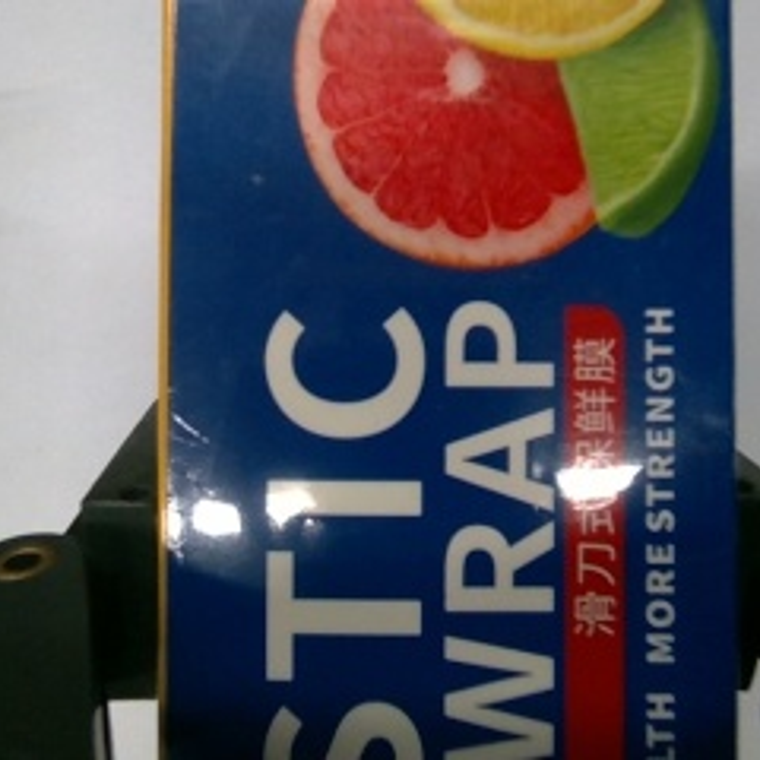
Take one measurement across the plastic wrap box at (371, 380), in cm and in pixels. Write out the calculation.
True size ~ 4.7 cm
Opposite edges: (163, 380), (733, 380)
Size in pixels = 733 - 163 = 570 px
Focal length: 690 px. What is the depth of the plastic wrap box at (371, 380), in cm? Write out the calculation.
Distance = focal length * true size / size in pixels = 690 * 4.7 / 570 = 5.7 cm
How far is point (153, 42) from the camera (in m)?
0.282
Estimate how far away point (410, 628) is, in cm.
5.7
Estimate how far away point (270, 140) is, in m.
0.058
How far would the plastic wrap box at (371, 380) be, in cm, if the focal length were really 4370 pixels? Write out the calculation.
Distance = focal length * true size / size in pixels = 4370 * 4.7 / 570 = 36.0 cm
